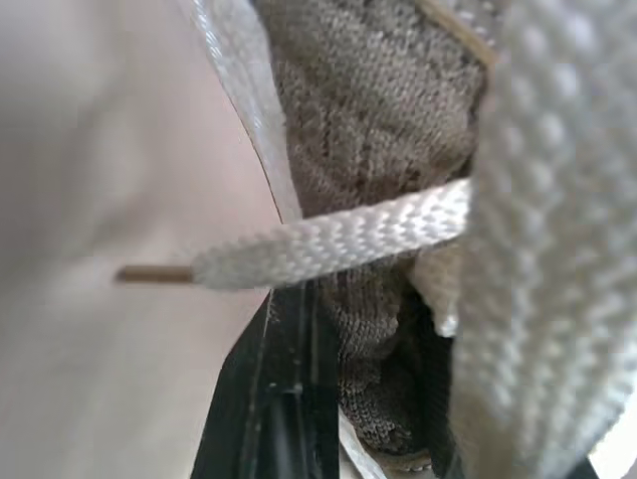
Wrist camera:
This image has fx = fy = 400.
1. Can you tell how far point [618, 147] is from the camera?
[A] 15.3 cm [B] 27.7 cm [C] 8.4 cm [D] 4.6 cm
D
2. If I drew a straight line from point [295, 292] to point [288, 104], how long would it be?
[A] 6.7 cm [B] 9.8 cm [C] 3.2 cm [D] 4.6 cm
C
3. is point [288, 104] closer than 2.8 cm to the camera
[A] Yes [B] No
B
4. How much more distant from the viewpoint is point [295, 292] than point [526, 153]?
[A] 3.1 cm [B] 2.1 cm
B
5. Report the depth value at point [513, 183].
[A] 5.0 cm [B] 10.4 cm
A
